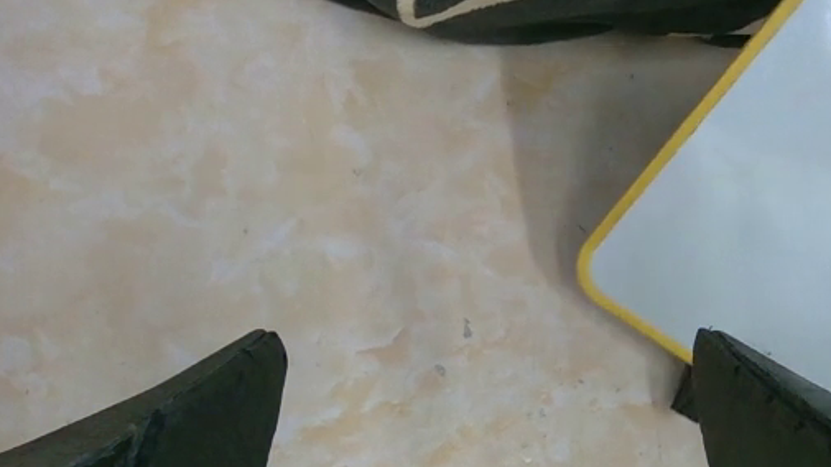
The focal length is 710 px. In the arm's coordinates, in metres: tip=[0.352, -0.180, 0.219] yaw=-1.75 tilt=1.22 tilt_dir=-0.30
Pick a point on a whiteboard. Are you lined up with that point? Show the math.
Whiteboard: pixel (830, 227)
Where the gripper would land, going straight down: (347, 430)
Offset right in the image ≈ 0.181 m
Offset up in the image ≈ 0.079 m
Image right, in the arm's axes = (cos(yaw), sin(yaw)) = (cos(-1.75), sin(-1.75)) = (-0.178, -0.984)
Image up, in the arm's axes = (-sin(yaw), cos(yaw)) = (0.984, -0.178)
Move = offset right × image right + offset up × image up = 0.181 × (-0.178, -0.984) + 0.079 × (0.984, -0.178) = (0.046, -0.192) m
Target = tip + move = (0.352, -0.180) + (0.046, -0.192) = (0.398, -0.372) m
Distance to move = √(0.046² + (-0.192)²) = 0.197 m
Lined up (within 0.02 m)? 0.197 ≥ 0.02, so no
